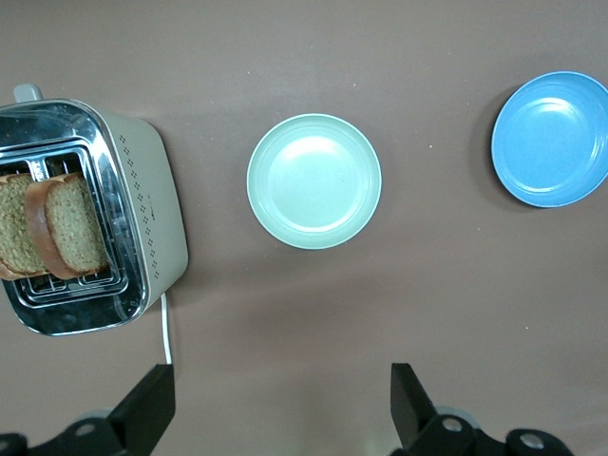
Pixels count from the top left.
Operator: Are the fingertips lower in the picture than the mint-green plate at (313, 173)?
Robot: yes
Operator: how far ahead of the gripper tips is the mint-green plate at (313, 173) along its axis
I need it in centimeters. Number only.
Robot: 40.4
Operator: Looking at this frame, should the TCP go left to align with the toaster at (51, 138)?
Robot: yes
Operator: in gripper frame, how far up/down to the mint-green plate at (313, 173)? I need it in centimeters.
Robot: 11.6 up
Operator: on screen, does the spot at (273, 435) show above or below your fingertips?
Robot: below
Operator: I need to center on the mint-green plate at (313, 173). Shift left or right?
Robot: right
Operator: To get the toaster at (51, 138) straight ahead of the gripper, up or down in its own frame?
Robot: up
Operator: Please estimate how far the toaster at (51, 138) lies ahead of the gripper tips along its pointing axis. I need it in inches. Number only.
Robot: 8.4
